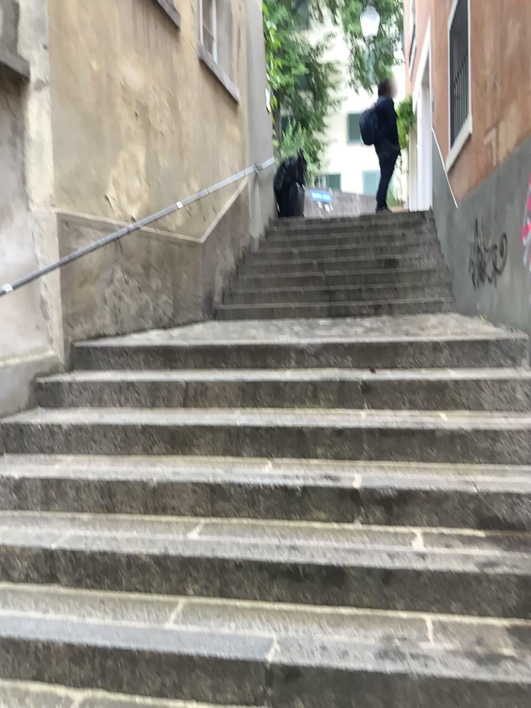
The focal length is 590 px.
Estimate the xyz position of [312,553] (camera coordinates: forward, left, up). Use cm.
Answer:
(205, -17, -72)

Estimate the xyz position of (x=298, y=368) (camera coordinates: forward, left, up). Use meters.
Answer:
(3.06, -0.18, -0.11)

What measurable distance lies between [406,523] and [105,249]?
2492 mm

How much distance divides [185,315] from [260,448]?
2305 millimetres

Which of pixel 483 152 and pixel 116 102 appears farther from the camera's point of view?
pixel 116 102

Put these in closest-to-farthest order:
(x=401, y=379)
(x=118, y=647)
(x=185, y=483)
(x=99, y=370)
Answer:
(x=118, y=647) < (x=185, y=483) < (x=401, y=379) < (x=99, y=370)

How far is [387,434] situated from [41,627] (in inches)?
59.0

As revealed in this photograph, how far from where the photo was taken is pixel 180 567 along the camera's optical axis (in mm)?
2066

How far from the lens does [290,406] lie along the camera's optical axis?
9.21 ft

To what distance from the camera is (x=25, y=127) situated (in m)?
3.22

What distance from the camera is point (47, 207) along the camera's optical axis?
3248 millimetres

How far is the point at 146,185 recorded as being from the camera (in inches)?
173

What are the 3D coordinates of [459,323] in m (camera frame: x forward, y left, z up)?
(3.38, -1.11, 0.13)

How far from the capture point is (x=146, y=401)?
302 cm

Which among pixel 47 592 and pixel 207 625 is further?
pixel 47 592

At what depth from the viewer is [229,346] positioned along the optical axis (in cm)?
332

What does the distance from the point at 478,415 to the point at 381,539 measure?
0.80 metres

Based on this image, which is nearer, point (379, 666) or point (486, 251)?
point (379, 666)

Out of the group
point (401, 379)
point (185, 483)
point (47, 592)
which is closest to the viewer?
point (47, 592)

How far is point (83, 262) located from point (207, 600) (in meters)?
2.13

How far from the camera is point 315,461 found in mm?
2469

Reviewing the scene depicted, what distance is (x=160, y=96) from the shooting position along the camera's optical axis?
183 inches

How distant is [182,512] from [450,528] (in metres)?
1.03
